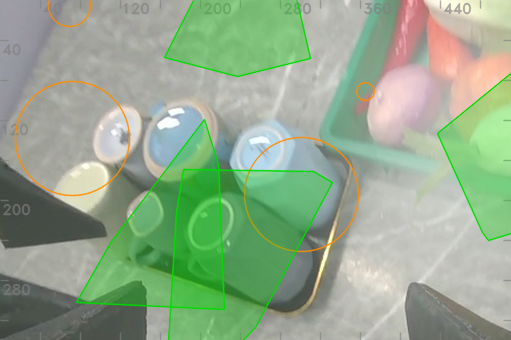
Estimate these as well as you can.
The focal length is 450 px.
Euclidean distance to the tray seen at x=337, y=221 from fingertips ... 30.0 centimeters
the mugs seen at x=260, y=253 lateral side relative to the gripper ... left
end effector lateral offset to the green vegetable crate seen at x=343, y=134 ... right: 5.3 centimeters
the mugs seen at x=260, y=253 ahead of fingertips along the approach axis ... 15.8 centimeters
